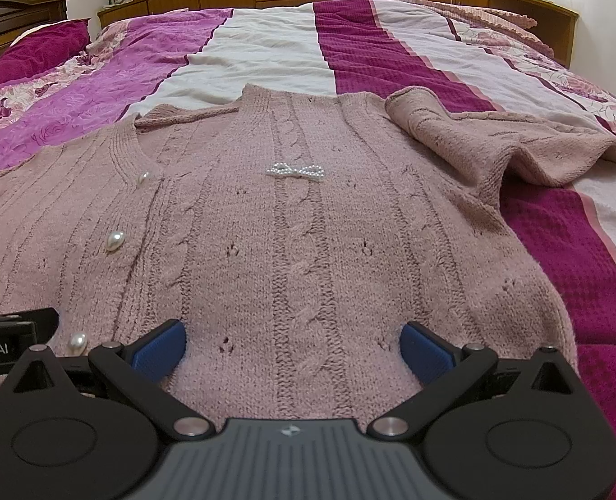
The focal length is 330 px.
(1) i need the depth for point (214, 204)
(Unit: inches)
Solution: Point (214, 204) sits about 7.6 inches away.
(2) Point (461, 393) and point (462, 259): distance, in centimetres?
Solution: About 10.9 centimetres apart.
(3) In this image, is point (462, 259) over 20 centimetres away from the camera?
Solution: no
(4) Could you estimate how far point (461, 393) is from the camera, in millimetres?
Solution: 64 millimetres.
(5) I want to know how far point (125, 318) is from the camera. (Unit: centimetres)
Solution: Somewhere near 13.8 centimetres.
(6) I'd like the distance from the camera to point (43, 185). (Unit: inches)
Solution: 9.9 inches or so.
